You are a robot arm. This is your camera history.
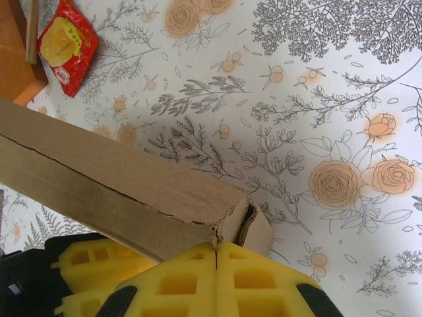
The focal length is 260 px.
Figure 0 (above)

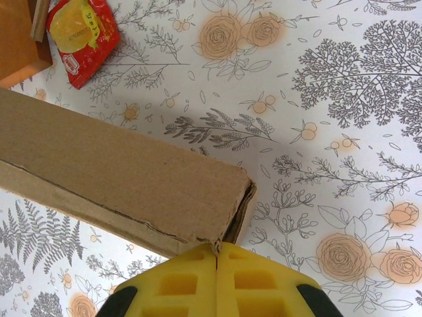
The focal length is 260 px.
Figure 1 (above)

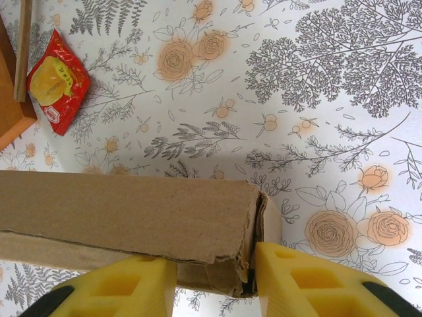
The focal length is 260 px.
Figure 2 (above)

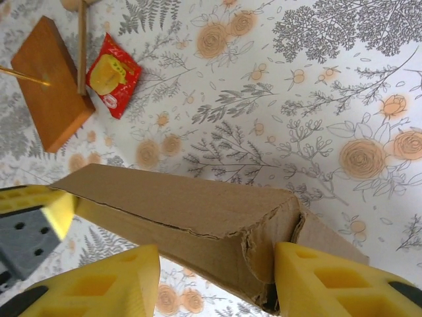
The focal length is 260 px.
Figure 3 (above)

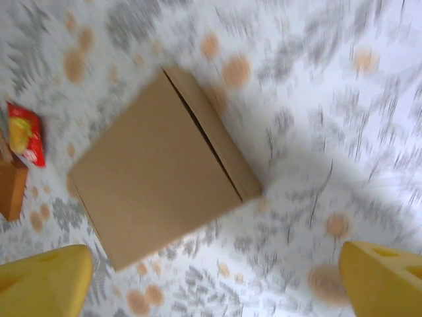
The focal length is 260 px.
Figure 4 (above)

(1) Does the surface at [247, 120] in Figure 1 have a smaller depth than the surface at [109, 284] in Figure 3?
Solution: no
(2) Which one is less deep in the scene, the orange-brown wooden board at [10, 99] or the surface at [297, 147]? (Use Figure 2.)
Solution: the surface at [297, 147]
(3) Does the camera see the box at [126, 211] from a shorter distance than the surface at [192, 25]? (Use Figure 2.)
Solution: yes
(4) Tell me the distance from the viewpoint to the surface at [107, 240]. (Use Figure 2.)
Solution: ~8.6 centimeters
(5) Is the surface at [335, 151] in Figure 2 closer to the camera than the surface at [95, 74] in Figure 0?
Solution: yes
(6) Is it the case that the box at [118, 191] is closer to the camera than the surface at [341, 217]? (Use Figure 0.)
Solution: yes
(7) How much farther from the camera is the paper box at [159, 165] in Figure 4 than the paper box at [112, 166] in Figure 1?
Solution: 13.5 centimeters
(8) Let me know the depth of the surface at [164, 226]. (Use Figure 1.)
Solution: ~9.1 centimeters
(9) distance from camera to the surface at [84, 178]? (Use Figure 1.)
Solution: ~10.6 centimeters
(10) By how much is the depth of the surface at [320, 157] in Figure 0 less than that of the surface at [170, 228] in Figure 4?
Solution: 3.7 centimeters
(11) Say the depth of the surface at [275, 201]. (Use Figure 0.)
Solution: ~22.9 centimeters
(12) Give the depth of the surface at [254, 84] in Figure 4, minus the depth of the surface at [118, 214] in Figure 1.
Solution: 13.7 centimeters
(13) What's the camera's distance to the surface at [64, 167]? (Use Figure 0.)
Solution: ~10.7 centimeters
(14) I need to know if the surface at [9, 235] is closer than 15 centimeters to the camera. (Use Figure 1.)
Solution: no
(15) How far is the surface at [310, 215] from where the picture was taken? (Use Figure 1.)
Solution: ~21.5 centimeters
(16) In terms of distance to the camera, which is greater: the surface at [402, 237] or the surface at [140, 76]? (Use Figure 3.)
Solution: the surface at [140, 76]
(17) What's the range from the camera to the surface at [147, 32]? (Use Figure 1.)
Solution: ~26.6 centimeters
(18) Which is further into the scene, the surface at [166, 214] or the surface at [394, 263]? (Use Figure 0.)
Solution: the surface at [394, 263]
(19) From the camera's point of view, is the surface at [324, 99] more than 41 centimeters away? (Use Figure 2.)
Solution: no
